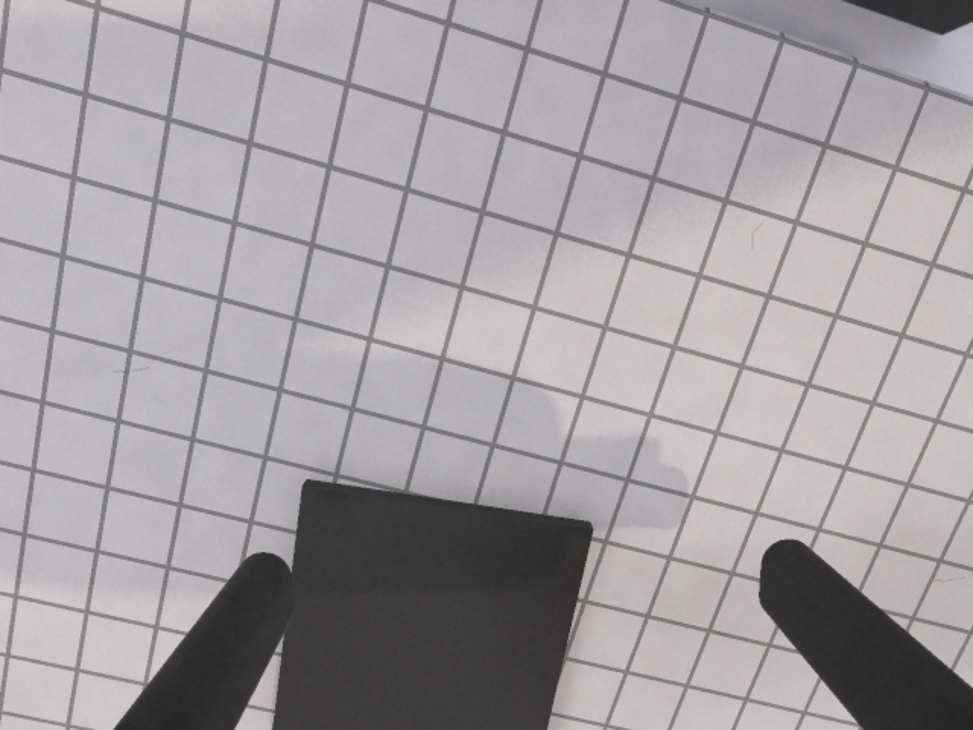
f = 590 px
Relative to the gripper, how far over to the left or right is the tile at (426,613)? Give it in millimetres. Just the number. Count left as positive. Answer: 25
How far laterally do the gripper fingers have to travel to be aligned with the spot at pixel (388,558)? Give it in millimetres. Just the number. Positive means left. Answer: 35
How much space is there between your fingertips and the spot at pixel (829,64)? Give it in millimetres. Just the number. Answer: 143
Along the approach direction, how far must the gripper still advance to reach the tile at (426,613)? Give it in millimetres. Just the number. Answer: 32
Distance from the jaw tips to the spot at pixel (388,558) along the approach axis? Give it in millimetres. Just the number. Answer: 32
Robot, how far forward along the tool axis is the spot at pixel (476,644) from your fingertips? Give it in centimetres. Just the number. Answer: 3
